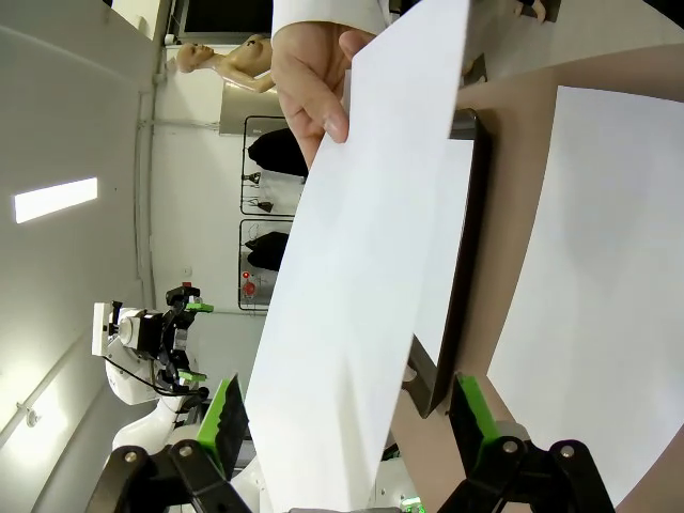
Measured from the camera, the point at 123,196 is 3430 mm away.
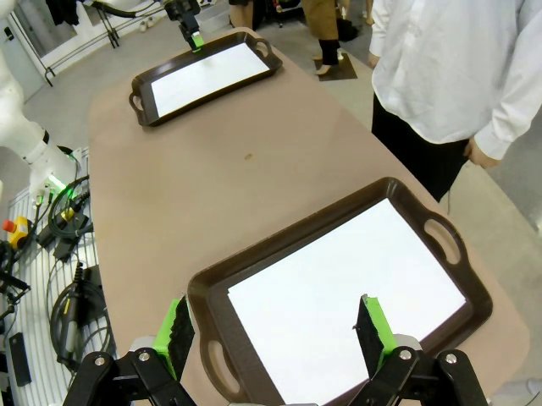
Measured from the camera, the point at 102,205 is 602 mm away.
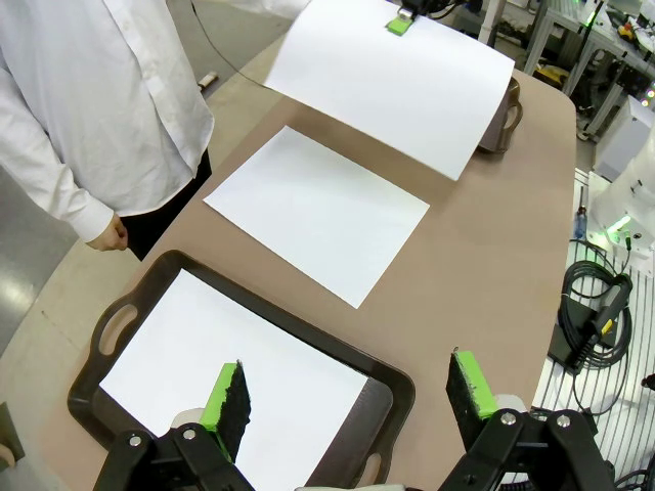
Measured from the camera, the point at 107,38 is 420 mm away.
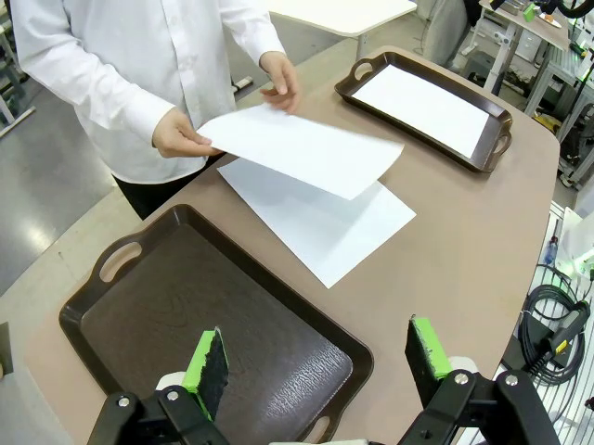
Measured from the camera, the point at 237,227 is 531 mm away.
